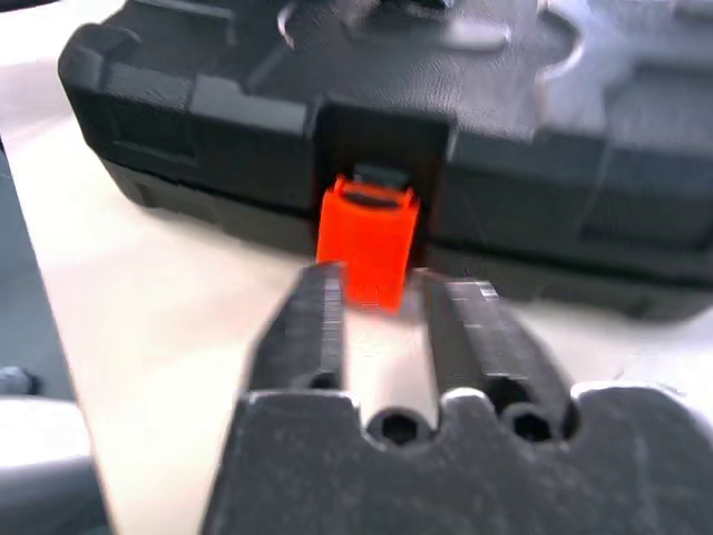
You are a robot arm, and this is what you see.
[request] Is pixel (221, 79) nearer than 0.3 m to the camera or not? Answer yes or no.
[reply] yes
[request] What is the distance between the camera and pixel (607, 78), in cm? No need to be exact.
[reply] Estimated at 13 cm.
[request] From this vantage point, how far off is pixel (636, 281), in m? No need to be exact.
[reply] The camera is 0.13 m from pixel (636, 281).
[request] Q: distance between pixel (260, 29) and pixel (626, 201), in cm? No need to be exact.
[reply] 13 cm or so.
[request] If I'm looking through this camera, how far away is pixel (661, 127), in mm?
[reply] Roughly 115 mm.
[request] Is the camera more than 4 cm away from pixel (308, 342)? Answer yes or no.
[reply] yes
